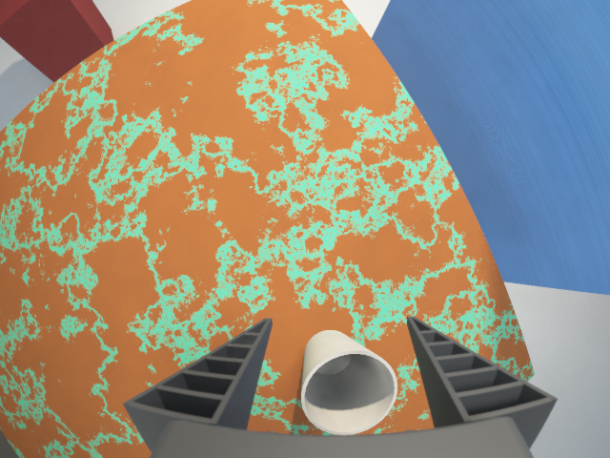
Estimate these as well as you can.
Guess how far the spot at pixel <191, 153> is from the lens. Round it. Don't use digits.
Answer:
thirty-four centimetres
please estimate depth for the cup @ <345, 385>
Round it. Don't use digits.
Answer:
thirty-one centimetres
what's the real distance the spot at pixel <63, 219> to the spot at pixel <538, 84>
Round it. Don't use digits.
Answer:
seventy-five centimetres
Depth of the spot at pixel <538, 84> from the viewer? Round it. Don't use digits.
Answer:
thirty-seven centimetres
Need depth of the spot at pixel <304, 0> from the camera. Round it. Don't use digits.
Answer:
thirty-seven centimetres
